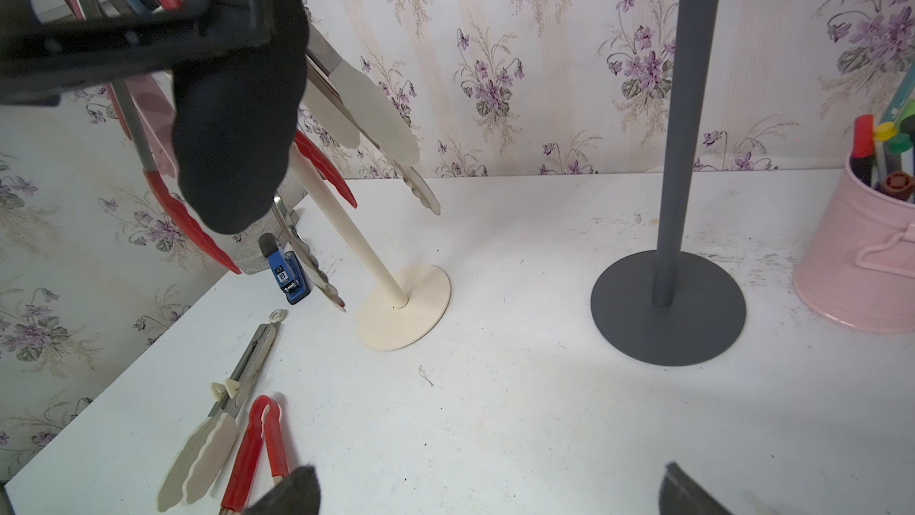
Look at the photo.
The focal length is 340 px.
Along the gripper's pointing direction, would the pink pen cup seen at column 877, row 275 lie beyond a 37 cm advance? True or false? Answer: False
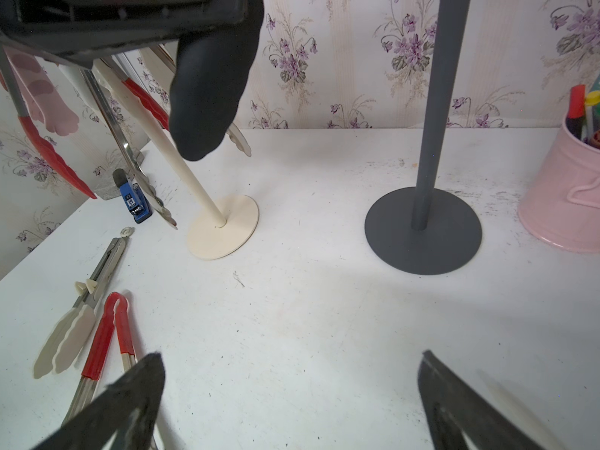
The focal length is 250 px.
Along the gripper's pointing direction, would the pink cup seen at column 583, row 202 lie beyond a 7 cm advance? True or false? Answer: True
